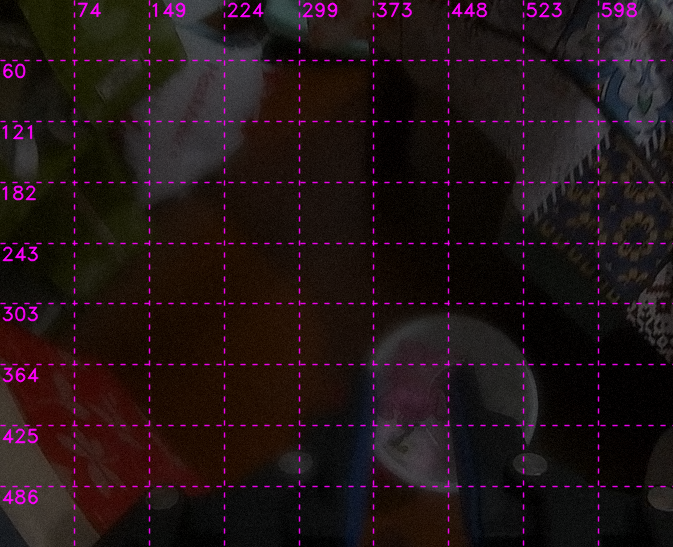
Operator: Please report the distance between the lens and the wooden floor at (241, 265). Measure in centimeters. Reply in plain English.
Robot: The camera depth at the wooden floor at (241, 265) is 70.4 centimeters.
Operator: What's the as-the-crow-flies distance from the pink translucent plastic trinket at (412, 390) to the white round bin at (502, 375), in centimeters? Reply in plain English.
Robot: As the crow flies, the pink translucent plastic trinket at (412, 390) to the white round bin at (502, 375) is 38.5 centimeters.
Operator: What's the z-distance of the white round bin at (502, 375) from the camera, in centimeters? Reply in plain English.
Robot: The white round bin at (502, 375) is at a depth of 45.9 centimeters.
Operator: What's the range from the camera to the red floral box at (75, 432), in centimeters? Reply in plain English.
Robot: As far as I can tell, the red floral box at (75, 432) is 36.7 centimeters from the camera.
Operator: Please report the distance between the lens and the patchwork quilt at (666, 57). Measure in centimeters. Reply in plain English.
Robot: Looking through the camera, the patchwork quilt at (666, 57) is about 22.9 centimeters away.
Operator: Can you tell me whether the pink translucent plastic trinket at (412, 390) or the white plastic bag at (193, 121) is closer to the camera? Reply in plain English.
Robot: Between the pink translucent plastic trinket at (412, 390) and the white plastic bag at (193, 121), the one more in the foreground is the pink translucent plastic trinket.
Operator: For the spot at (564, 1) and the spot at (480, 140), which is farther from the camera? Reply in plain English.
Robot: In this photo, of the spot at (564, 1) and the spot at (480, 140), the more distant one is the spot at (480, 140).
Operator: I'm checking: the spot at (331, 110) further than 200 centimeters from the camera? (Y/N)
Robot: N.
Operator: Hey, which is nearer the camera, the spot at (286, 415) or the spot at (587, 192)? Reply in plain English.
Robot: Between the spot at (286, 415) and the spot at (587, 192), the one more in the foreground is the spot at (587, 192).
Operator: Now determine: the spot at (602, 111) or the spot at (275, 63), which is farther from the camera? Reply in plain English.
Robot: For the spot at (602, 111) versus the spot at (275, 63), the deeper object is the spot at (275, 63).
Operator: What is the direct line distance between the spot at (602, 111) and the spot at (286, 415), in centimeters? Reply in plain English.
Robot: The distance from the spot at (602, 111) to the spot at (286, 415) is 54.4 centimeters.
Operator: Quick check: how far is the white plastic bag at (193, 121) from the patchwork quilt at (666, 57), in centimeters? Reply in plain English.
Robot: A straight line from the white plastic bag at (193, 121) to the patchwork quilt at (666, 57) would be 66.6 centimeters long.
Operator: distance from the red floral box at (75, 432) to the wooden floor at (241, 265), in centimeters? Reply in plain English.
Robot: From the red floral box at (75, 432) to the wooden floor at (241, 265) it is 39.4 centimeters.
